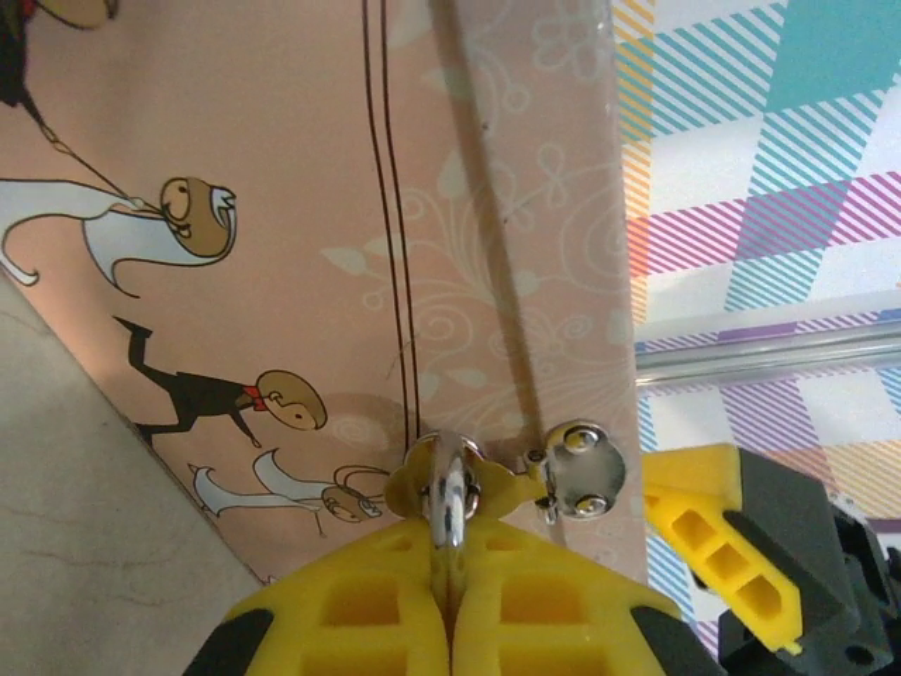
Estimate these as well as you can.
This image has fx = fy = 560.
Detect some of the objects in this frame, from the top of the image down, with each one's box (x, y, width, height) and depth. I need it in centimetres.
checkered tablecloth: [614, 0, 287, 325]; 46.0 cm
checkered tablecloth: [639, 368, 262, 284]; 63.4 cm

